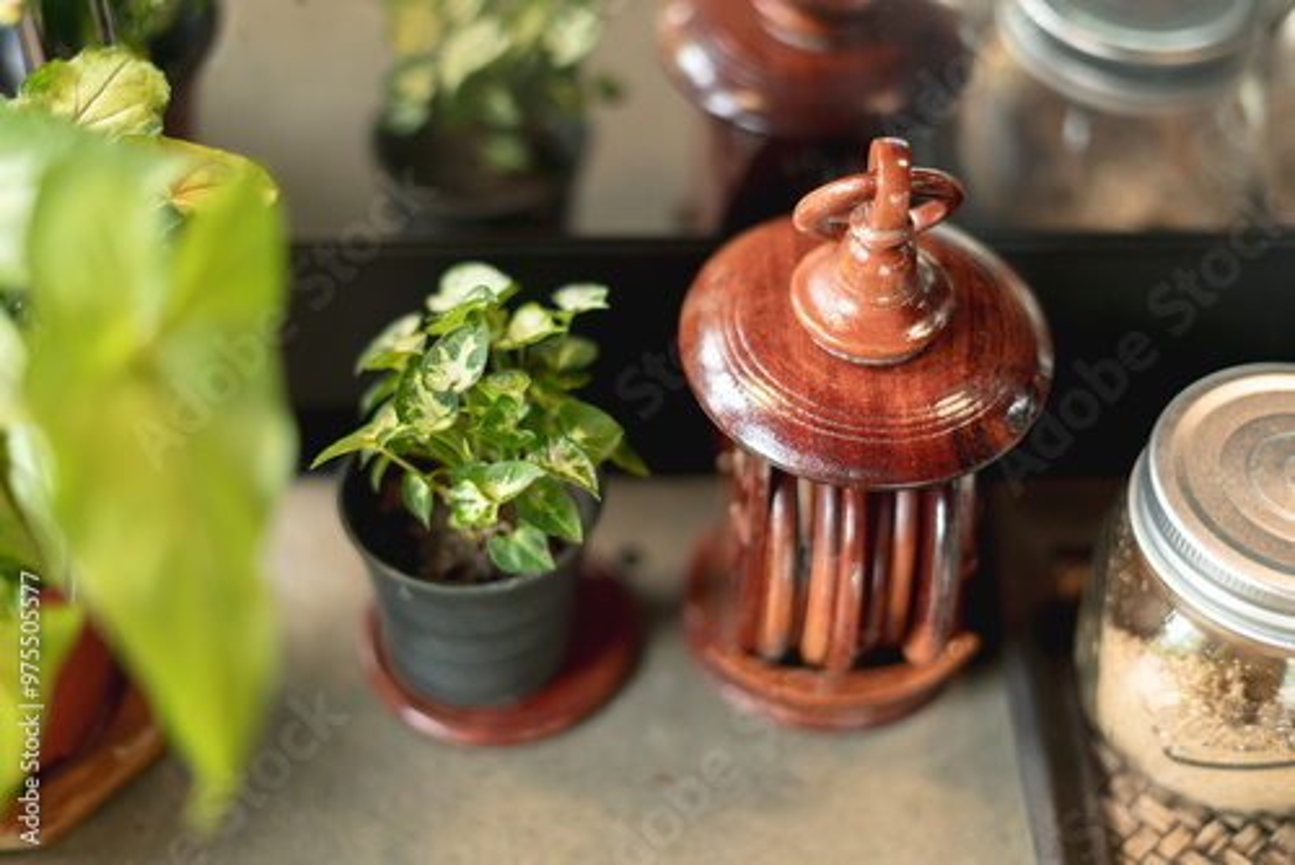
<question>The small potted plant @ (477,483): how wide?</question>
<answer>around 0.100 metres</answer>
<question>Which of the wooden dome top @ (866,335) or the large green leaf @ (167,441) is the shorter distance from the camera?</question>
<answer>the large green leaf</answer>
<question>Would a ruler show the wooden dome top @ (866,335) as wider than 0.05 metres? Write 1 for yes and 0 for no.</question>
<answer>1</answer>
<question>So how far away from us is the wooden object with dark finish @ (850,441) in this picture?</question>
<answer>around 0.588 metres</answer>
